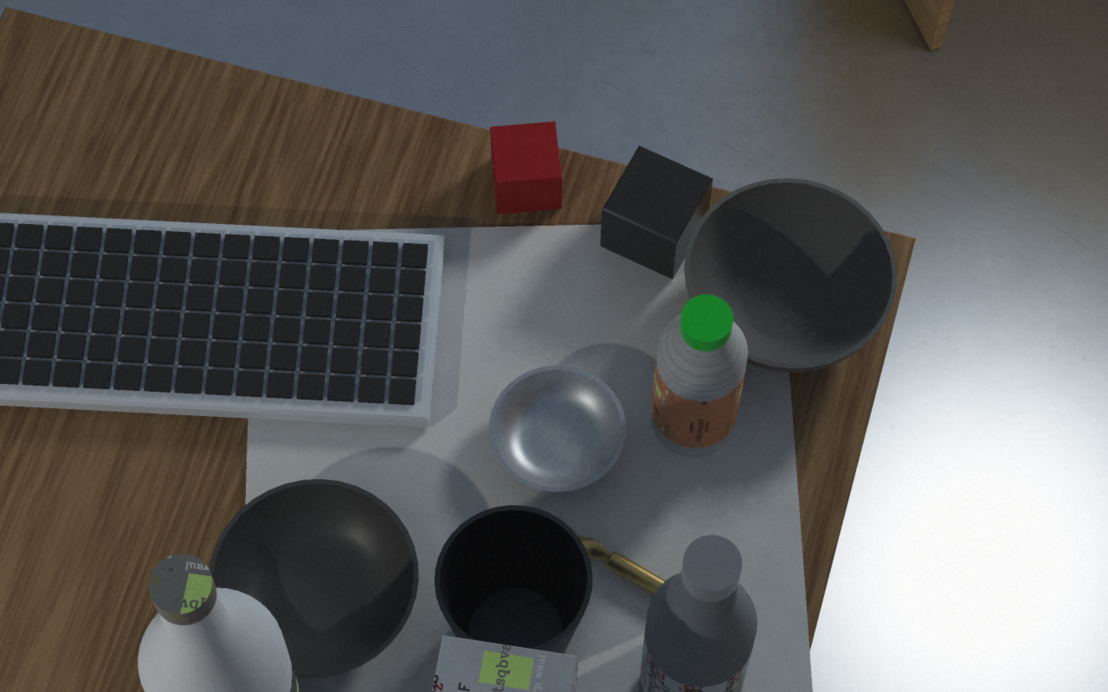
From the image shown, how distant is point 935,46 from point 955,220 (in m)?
0.218

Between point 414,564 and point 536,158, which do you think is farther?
point 536,158

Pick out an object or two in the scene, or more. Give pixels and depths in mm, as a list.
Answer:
- bowl [322,571]: 1444 mm

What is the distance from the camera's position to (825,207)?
1515mm

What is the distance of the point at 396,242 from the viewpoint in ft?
5.001

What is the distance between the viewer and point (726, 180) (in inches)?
104.13

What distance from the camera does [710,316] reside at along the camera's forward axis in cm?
136.2

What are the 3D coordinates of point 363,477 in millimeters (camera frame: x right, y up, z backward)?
(-118, -81, -1475)

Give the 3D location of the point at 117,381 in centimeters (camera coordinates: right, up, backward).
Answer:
(-27.1, -2.2, -148.3)

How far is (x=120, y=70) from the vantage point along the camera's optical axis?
63.02 inches

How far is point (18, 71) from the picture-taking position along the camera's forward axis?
1.600 metres

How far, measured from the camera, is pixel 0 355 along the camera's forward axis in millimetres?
1492

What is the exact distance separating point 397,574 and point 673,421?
0.190 meters

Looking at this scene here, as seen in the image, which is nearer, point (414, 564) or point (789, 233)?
point (414, 564)

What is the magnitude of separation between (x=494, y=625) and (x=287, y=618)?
12.4 cm

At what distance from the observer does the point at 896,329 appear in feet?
8.425

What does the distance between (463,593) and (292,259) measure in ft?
0.847
